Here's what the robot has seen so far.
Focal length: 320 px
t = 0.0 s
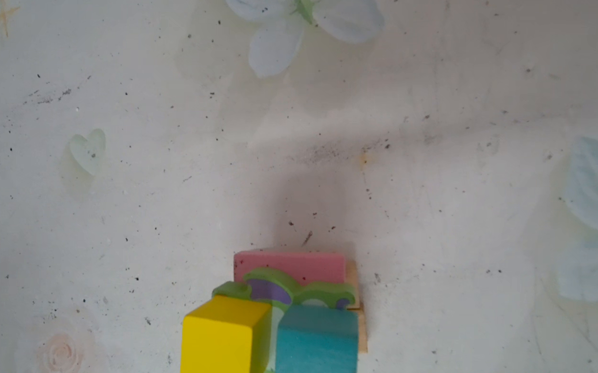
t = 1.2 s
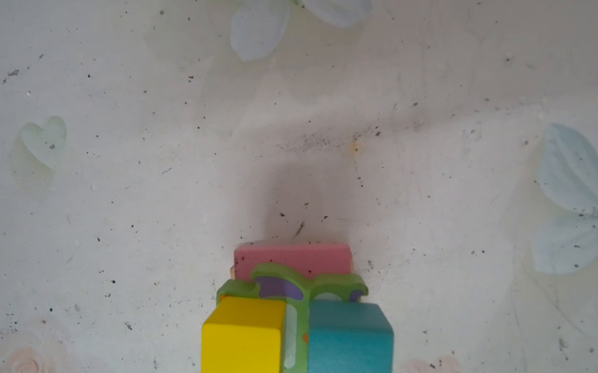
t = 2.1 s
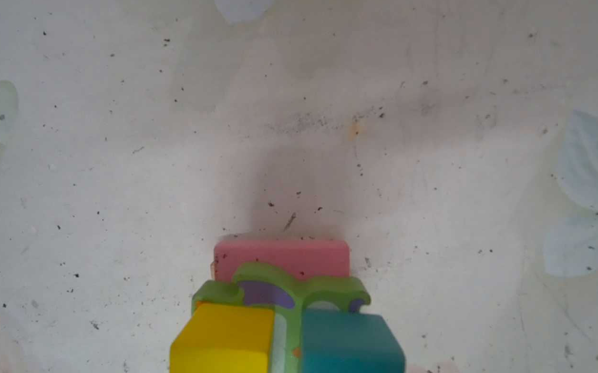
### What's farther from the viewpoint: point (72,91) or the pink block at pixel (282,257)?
point (72,91)

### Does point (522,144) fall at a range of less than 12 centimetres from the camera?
no

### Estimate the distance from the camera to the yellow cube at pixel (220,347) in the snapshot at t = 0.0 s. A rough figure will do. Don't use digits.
twelve centimetres

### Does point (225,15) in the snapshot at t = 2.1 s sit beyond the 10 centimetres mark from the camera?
yes

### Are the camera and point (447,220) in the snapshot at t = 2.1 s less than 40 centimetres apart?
yes

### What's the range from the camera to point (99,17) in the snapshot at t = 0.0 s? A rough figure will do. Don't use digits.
twenty-five centimetres

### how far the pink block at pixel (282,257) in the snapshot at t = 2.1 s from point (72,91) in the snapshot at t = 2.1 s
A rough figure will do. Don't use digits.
fifteen centimetres

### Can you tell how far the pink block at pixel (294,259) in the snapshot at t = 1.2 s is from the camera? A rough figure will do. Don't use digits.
sixteen centimetres

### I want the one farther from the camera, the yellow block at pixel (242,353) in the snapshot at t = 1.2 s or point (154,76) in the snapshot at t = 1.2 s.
point (154,76) in the snapshot at t = 1.2 s

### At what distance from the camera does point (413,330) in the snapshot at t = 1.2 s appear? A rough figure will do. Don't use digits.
twenty centimetres

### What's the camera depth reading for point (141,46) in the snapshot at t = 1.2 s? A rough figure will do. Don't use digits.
twenty-one centimetres

